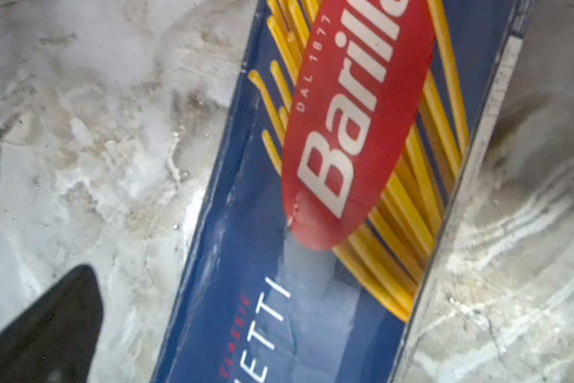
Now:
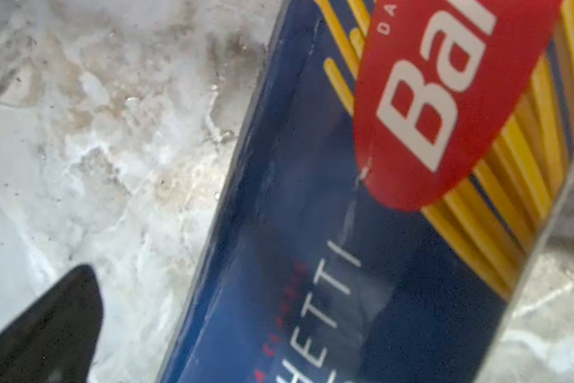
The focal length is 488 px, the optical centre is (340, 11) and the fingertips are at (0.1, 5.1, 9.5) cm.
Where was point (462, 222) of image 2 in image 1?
[364, 259]
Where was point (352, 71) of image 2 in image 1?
[280, 139]
